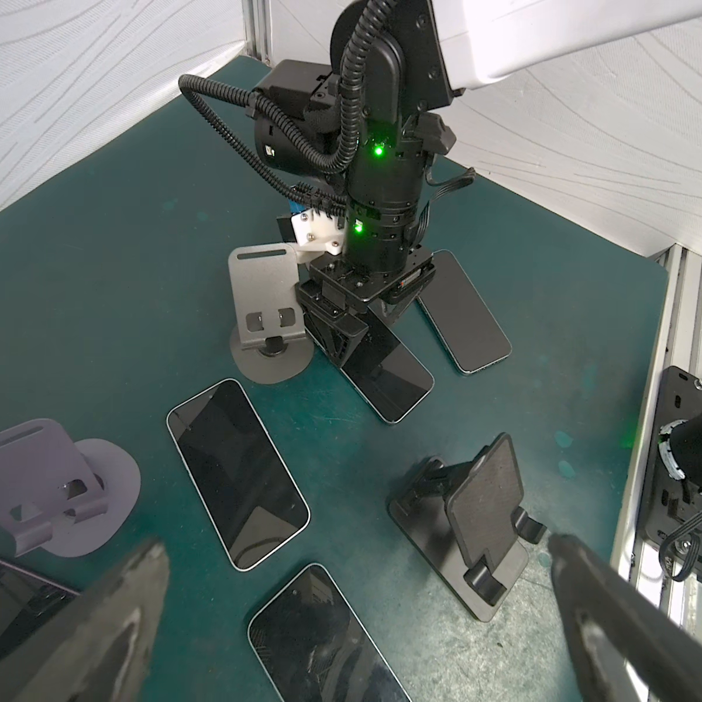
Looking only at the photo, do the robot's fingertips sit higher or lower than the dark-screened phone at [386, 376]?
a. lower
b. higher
a
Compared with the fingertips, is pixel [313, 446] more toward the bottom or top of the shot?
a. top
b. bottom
a
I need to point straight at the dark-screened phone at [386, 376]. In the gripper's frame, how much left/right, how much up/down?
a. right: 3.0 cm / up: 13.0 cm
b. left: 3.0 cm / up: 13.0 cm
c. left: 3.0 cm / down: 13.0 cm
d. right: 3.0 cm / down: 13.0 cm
d
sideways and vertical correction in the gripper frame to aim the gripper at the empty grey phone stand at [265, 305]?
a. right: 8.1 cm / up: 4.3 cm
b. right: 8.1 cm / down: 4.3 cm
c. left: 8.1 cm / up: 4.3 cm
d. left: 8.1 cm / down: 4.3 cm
d
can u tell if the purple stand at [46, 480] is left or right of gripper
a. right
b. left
b
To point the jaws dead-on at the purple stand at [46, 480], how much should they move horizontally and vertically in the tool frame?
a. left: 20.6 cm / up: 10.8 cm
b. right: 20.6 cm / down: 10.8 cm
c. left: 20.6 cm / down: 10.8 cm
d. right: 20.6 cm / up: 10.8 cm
c
